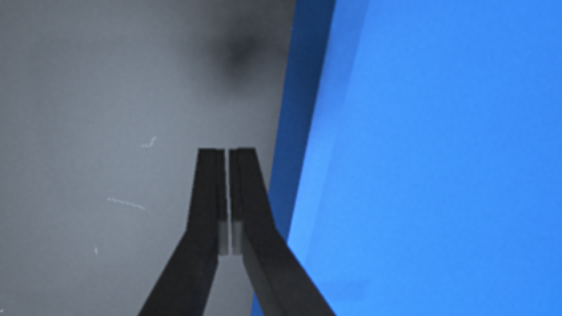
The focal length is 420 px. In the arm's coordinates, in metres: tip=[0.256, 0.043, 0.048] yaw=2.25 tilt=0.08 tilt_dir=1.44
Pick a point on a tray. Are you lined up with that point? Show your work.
Tray: pixel (473, 104)
Spot straight below the gripper: (220, 116)
Error right in the image ≈ 0.084 m
Error up in the image ≈ 0.003 m
Image right, in the arm's axes = (cos(yaw), sin(yaw)) = (cos(2.25), sin(2.25)) = (-0.628, 0.778)
Image up, in the arm's axes = (-sin(yaw), cos(yaw)) = (-0.778, -0.628)
Move = error right · image right + error up · image up = 0.084 · (-0.628, 0.778) + 0.003 · (-0.778, -0.628) = (-0.055, 0.063) m
Target = tip + move = (0.256, 0.043) + (-0.055, 0.063) = (0.201, 0.106) m
Length of the move = √((-0.055)² + 0.063²) = 0.084 m
Lined up (within 0.02 m)? 0.084 ≥ 0.02, so no
